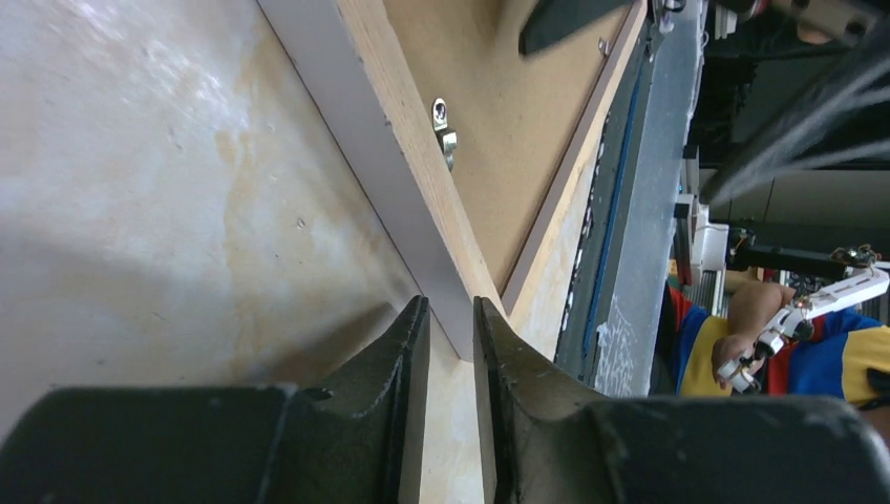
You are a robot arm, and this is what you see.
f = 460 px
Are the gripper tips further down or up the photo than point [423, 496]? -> The gripper tips are further up in the photo.
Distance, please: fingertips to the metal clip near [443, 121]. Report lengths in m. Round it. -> 0.07 m, roughly.
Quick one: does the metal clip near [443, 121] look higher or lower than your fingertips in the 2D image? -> In the 2D image, the metal clip near [443, 121] appears higher than the fingertips.
